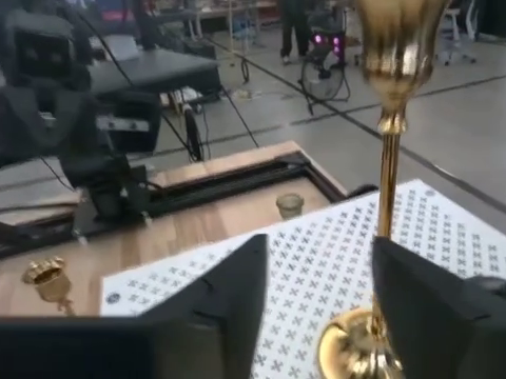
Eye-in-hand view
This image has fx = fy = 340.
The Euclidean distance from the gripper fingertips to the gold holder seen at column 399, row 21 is 3 in.
